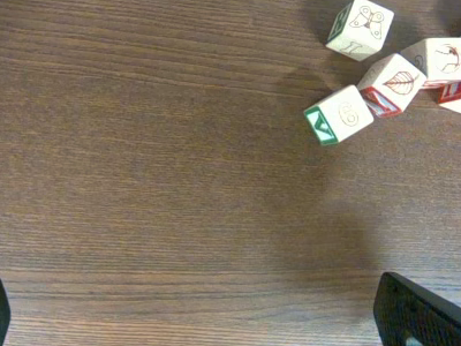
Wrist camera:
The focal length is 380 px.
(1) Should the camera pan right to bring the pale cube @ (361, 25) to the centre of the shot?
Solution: yes
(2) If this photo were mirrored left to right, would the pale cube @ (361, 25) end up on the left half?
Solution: yes
